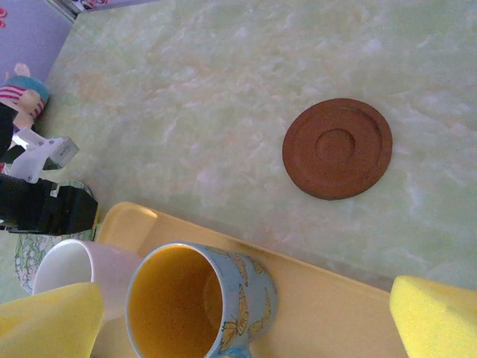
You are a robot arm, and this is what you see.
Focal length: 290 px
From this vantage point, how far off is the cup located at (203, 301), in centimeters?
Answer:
30.1 centimeters
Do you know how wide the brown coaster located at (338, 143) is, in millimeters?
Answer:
108 millimeters
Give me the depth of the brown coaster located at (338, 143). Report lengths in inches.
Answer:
11.8 inches
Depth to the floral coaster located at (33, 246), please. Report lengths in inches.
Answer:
18.3 inches
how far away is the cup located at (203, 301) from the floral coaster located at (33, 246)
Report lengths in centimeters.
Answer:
33.7 centimeters
